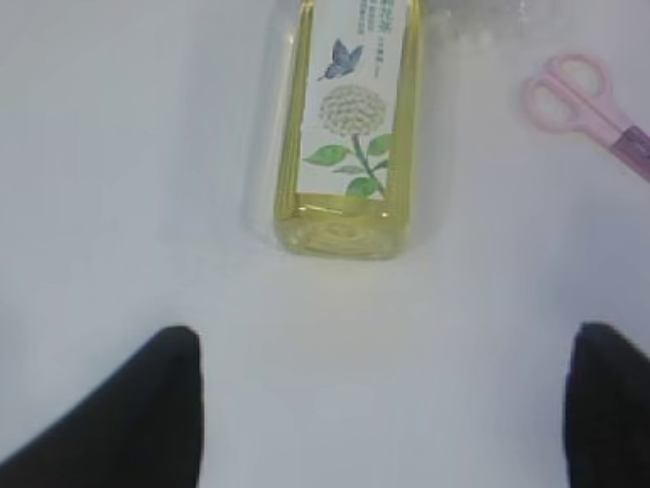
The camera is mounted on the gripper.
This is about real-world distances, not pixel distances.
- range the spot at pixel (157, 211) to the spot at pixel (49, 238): 5 cm.
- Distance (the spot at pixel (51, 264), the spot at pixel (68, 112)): 8 cm.
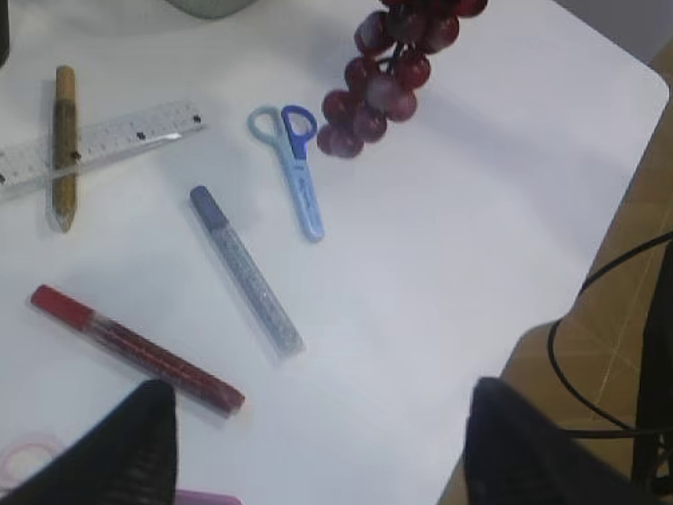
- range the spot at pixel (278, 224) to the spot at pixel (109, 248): 12 cm.
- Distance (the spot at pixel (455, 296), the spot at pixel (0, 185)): 31 cm.
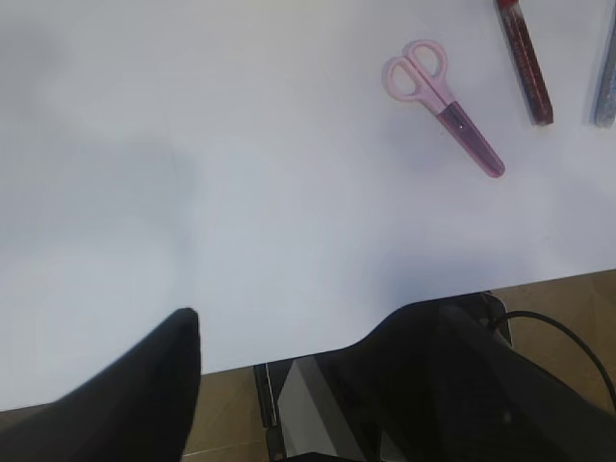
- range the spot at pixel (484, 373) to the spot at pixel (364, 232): 28 cm.
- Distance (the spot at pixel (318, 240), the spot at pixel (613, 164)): 25 cm.
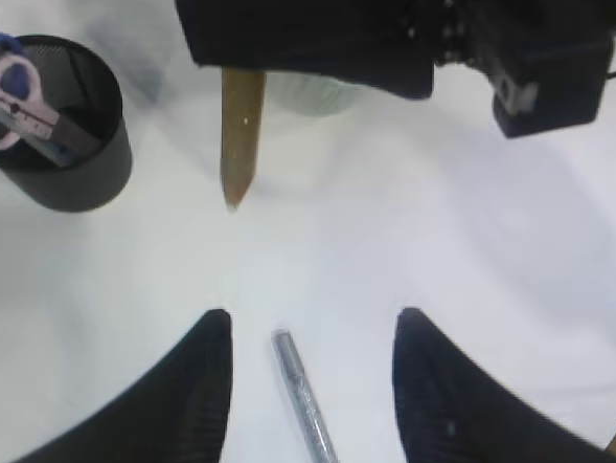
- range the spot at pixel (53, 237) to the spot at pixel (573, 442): 37 cm.
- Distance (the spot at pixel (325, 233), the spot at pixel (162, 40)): 21 cm.
